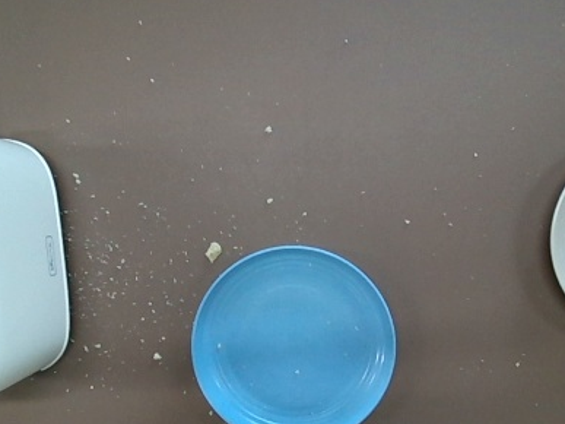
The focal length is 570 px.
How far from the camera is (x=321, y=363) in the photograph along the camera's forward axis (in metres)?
0.553

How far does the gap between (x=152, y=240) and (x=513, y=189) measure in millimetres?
359

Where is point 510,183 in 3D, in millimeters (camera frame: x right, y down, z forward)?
(222, -27, 556)

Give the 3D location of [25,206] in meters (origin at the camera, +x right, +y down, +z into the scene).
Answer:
(-0.222, -0.004, 0.488)

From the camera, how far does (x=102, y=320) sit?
56.6 cm

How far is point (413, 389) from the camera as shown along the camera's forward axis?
557 millimetres

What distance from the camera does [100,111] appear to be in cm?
56.9

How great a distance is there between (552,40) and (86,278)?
512 millimetres

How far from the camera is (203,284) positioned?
0.564 meters

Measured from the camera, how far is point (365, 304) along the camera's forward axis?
0.544 meters

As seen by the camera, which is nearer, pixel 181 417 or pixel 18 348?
pixel 18 348

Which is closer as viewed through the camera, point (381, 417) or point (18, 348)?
point (18, 348)

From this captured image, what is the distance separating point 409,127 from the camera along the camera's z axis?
1.840 feet

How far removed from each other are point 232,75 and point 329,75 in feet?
0.308

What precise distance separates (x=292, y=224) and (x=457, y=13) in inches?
10.09

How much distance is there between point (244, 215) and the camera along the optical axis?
22.21 inches

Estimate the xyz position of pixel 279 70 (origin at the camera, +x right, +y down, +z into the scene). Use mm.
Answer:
(-3, -136, 566)

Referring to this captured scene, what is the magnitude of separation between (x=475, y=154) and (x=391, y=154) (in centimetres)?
8.1

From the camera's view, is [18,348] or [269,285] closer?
[18,348]

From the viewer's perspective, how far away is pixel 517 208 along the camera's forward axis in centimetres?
55.6

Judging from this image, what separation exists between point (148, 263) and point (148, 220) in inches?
1.73
